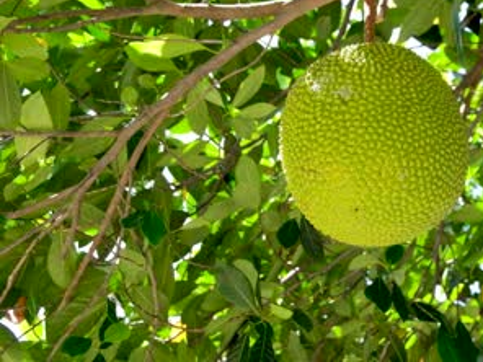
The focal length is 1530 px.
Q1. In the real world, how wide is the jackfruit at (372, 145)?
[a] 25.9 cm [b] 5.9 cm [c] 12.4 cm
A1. a

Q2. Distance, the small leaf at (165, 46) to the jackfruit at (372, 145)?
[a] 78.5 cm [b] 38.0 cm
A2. b

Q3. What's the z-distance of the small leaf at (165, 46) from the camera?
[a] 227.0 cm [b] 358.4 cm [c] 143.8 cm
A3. a

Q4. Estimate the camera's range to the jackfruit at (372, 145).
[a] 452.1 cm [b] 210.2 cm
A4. b

